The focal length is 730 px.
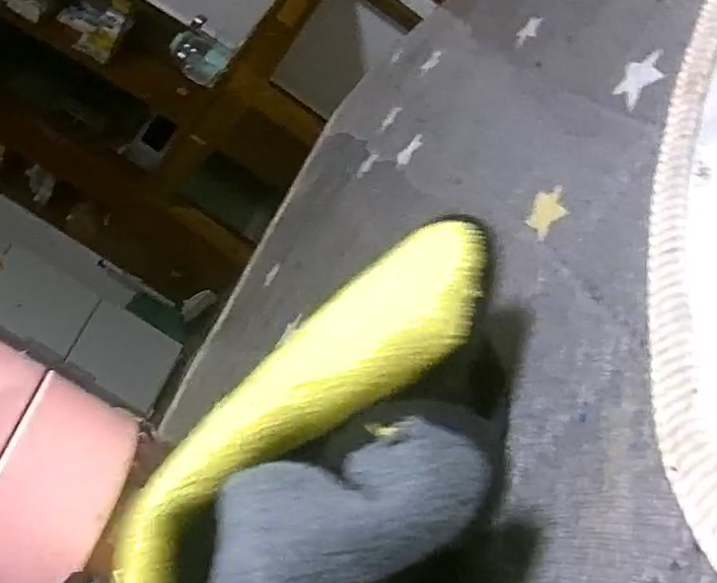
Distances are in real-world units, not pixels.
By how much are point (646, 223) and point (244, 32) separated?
2.923 m

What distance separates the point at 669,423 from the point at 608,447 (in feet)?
0.055

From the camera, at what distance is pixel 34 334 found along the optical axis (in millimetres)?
4188

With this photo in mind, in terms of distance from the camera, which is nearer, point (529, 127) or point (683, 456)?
point (683, 456)

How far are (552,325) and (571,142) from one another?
3.35 inches

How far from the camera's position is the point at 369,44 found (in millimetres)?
2731

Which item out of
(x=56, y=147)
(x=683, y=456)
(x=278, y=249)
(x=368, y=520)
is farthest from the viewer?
(x=56, y=147)

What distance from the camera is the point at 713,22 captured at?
0.700ft

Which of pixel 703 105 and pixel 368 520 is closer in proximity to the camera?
pixel 368 520

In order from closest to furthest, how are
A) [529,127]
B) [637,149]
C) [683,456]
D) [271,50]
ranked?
[683,456] → [637,149] → [529,127] → [271,50]

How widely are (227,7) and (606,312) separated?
2.950 m

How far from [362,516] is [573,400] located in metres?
0.083

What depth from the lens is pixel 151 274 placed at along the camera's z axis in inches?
188.53

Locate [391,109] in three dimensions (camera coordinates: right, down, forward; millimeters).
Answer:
(26, -129, 512)

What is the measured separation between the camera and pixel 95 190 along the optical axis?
4362 millimetres

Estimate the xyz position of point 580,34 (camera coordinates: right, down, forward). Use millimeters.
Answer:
(100, -114, 300)

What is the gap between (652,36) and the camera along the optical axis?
0.799 feet

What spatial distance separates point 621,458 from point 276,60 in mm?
2075

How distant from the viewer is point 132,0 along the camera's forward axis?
9.871ft

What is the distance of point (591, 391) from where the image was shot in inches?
6.52

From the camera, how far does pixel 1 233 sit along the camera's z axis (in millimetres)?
4475

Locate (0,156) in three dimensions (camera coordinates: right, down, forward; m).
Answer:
(-2.276, -0.958, 4.356)
